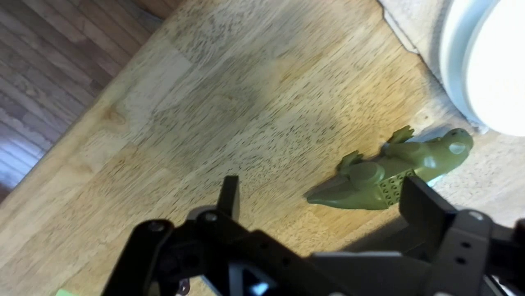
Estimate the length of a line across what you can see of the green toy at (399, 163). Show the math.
Real size ≈ 15.0 cm
Edges: (323, 204), (464, 130)
Size in the image = √((464 - 323)² + (204 - 130)²) = 159 px
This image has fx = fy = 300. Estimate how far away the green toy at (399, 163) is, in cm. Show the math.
Distance from the camera = focal length · real size / size in the image = 300 · 15.0 / 159 = 28.3 cm
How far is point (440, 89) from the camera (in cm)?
28.9
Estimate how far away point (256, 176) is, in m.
0.321
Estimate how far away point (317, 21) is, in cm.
25.2
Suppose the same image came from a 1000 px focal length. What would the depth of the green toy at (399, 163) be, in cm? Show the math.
Distance from the camera = focal length · real size / size in the image = 1000 · 15.0 / 159 = 94.3 cm
